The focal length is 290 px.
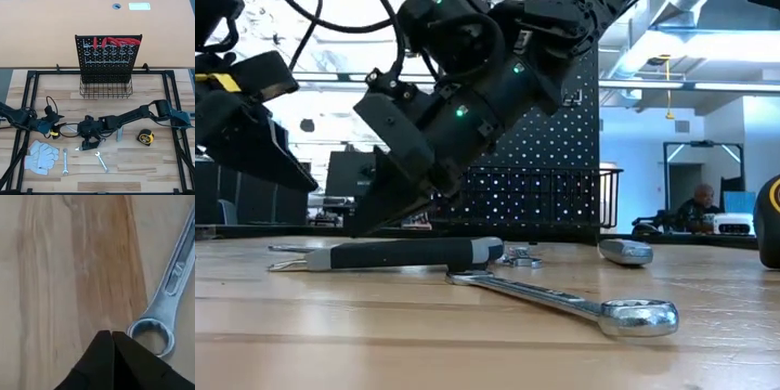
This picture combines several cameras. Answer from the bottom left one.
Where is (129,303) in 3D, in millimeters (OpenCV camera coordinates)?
(15, 5, 137)

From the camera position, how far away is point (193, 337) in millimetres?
128

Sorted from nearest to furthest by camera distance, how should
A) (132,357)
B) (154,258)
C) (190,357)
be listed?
(132,357) < (190,357) < (154,258)

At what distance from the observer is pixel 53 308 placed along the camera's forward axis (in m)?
0.139

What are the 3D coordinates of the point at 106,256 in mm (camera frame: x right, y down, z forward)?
(4, -18, 148)

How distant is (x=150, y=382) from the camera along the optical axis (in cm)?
6.8

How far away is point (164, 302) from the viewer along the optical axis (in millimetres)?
135

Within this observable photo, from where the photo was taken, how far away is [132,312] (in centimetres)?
13.5

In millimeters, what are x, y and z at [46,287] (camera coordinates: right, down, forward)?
(-25, -3, 144)

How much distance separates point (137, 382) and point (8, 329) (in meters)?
0.085

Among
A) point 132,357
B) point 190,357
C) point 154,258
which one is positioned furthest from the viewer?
point 154,258

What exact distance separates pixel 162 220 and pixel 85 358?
10.0cm

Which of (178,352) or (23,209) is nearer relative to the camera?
(178,352)

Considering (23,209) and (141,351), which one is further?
(23,209)

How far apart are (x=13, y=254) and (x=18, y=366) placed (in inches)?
2.35

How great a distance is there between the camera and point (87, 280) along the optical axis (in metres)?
0.144

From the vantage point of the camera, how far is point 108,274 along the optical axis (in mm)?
144

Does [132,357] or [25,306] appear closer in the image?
[132,357]

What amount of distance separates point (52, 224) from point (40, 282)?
0.035 m

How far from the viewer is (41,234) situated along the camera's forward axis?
158 mm

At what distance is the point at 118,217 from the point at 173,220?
2.9cm

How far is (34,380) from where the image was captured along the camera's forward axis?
0.126 m

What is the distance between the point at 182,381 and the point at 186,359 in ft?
0.193
